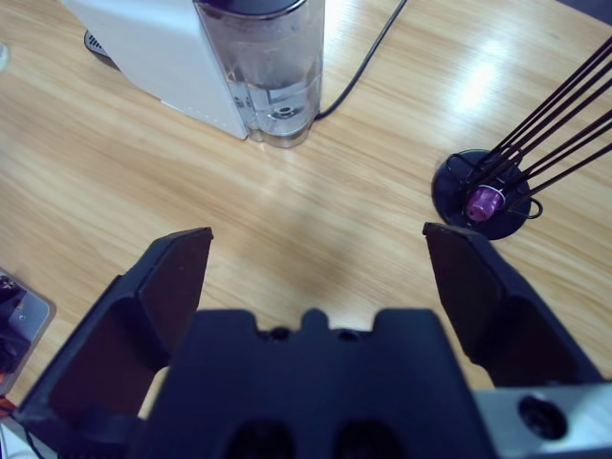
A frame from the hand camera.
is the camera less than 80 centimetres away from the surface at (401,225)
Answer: Yes
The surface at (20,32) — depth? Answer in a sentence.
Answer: The surface at (20,32) sits about 40.0 centimetres away.
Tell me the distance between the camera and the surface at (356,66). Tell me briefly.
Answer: About 37.7 centimetres.
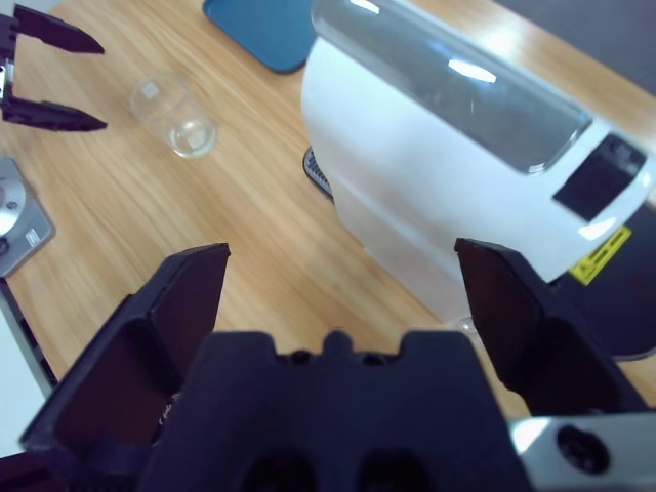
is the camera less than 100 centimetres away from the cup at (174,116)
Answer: Yes
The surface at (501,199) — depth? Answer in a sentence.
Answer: The surface at (501,199) sits about 15.0 centimetres away.
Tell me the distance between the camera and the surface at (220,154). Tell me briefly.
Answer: About 42.9 centimetres.
